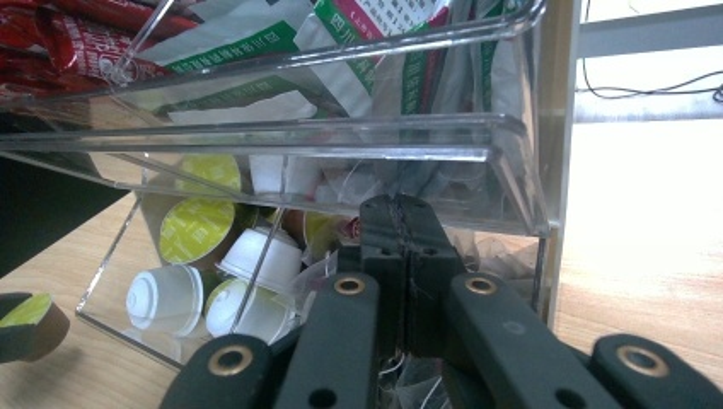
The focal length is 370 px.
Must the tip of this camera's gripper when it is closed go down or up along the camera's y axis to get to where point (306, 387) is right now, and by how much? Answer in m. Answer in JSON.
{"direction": "down", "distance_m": 0.018}

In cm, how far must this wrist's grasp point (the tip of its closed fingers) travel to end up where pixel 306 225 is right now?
11.4

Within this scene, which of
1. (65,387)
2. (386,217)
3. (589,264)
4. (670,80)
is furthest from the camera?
(670,80)

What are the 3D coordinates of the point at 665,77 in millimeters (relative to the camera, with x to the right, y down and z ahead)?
(1313, -545, 1584)

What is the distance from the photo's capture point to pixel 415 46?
66 mm

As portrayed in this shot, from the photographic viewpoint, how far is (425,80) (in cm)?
9.1

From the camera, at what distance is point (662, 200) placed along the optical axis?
29.3 centimetres

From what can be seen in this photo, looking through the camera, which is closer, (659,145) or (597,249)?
(597,249)

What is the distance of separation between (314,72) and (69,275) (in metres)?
0.480

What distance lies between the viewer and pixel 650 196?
30.0 cm

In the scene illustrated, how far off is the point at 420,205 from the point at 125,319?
21.4cm

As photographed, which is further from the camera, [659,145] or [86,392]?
[659,145]

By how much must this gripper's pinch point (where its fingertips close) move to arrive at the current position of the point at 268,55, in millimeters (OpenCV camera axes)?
(-38, -54, 5)

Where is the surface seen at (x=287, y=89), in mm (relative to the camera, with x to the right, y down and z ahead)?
(-20, -31, 101)

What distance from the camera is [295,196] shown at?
177 millimetres

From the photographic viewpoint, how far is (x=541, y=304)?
5.17 inches

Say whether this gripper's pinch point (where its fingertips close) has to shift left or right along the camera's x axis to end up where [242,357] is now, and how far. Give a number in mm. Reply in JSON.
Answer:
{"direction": "left", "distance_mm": 27}

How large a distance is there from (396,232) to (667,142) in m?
0.392

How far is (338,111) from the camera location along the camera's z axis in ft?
0.286

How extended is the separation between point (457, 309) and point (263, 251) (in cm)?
15.4

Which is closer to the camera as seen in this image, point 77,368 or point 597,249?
point 597,249

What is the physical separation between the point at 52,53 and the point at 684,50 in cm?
210.1

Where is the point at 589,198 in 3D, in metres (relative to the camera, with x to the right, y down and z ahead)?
(0.196, -0.005, 0.317)

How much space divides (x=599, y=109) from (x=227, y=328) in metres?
1.907

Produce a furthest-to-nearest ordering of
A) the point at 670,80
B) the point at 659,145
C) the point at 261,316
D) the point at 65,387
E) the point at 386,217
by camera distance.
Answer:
the point at 670,80, the point at 659,145, the point at 65,387, the point at 261,316, the point at 386,217

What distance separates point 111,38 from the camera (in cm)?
12.8

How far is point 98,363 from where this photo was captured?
0.300 meters
